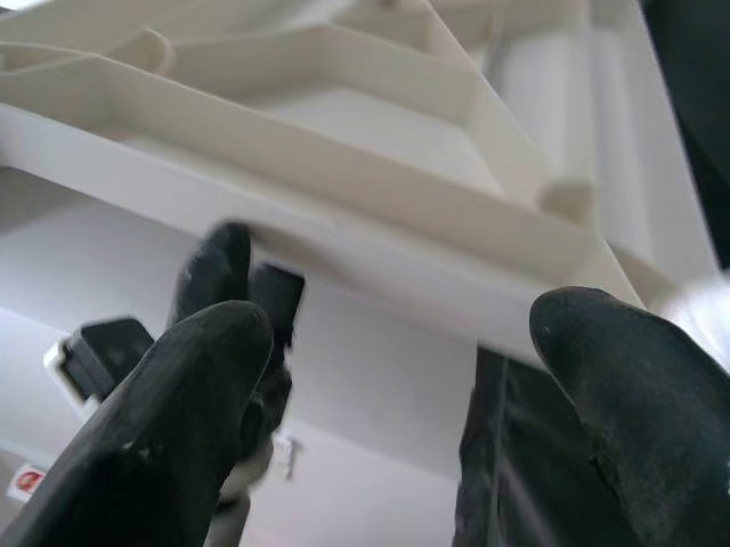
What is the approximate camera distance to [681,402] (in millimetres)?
62

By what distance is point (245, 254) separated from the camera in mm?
172

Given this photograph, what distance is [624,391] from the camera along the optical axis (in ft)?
0.230

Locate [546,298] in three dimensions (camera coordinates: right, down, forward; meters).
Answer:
(0.039, 0.007, 0.099)

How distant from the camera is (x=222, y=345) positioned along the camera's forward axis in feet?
0.257

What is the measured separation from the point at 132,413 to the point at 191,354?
13 mm

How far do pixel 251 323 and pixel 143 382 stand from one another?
1.11 inches

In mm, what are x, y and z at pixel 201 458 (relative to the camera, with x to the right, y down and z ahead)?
(-24, 29, 68)

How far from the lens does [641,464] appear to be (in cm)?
6.6

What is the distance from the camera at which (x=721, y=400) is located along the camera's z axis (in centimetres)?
6.0

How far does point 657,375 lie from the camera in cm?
6.7

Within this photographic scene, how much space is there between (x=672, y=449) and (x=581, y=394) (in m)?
0.021

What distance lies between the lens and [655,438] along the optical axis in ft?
0.209

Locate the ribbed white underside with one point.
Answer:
(343, 103)
